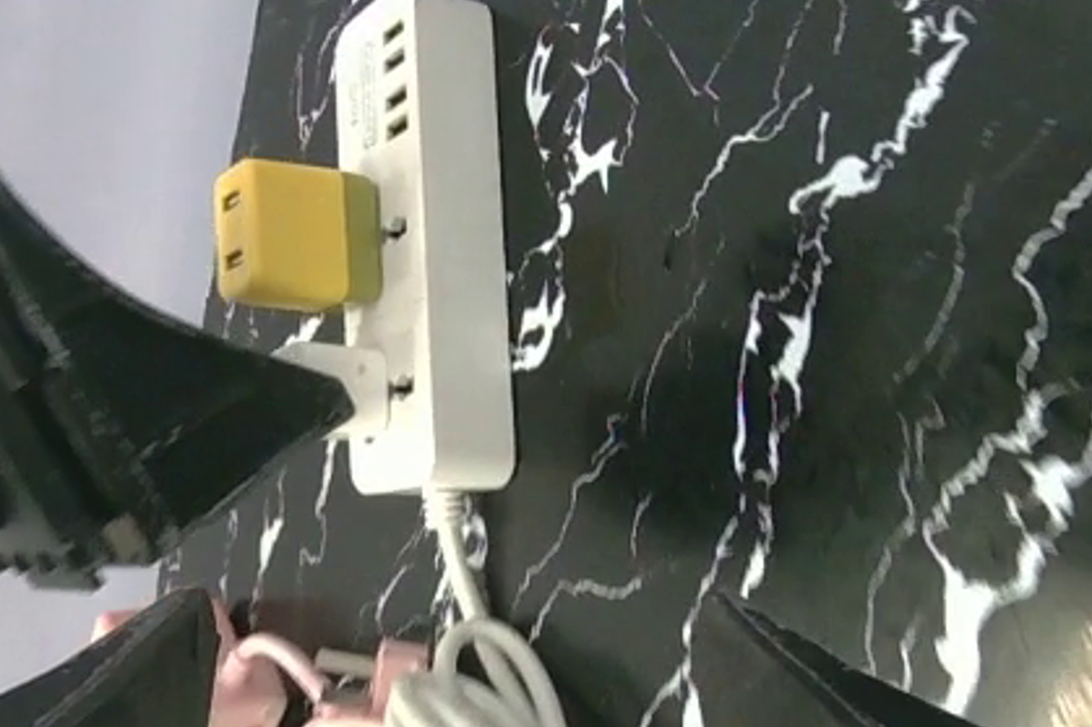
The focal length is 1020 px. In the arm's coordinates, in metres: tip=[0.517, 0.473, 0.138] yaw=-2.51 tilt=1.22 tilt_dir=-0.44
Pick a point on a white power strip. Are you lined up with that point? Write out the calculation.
White power strip: at (413, 58)
Where the gripper would land, going straight down: (887, 595)
Gap right in the picture ≈ -0.126 m
Gap up in the picture ≈ 0.164 m
Picture right, in the arm's axes = (cos(yaw), sin(yaw)) = (cos(-2.51), sin(-2.51)) = (-0.807, -0.590)
Picture up, in the arm's axes = (-sin(yaw), cos(yaw)) = (0.590, -0.807)
Move = gap right * picture right + gap up * picture up = -0.126 * (-0.807, -0.590) + 0.164 * (0.590, -0.807) = (0.198, -0.058) m
Goal = tip + move = (0.517, 0.473) + (0.198, -0.058) = (0.715, 0.415) m
Distance to move = sqrt(0.198^2 + (-0.058)^2) = 0.206 m
Lined up (within 0.02 m)? 0.206 >= 0.02, so no
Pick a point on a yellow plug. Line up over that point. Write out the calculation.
Yellow plug: at (295, 228)
Where the gripper would land, going straight down: (887, 595)
Gap right in the picture ≈ -0.146 m
Gap up in the picture ≈ 0.109 m
Picture right, in the arm's axes = (cos(yaw), sin(yaw)) = (cos(-2.51), sin(-2.51)) = (-0.807, -0.590)
Picture up, in the arm's axes = (-sin(yaw), cos(yaw)) = (0.590, -0.807)
Move = gap right * picture right + gap up * picture up = -0.146 * (-0.807, -0.590) + 0.109 * (0.590, -0.807) = (0.182, -0.002) m
Goal = tip + move = (0.517, 0.473) + (0.182, -0.002) = (0.699, 0.471) m
Distance to move = sqrt(0.182^2 + (-0.002)^2) = 0.182 m
Lined up already (within 0.02 m)? 0.182 >= 0.02, so no
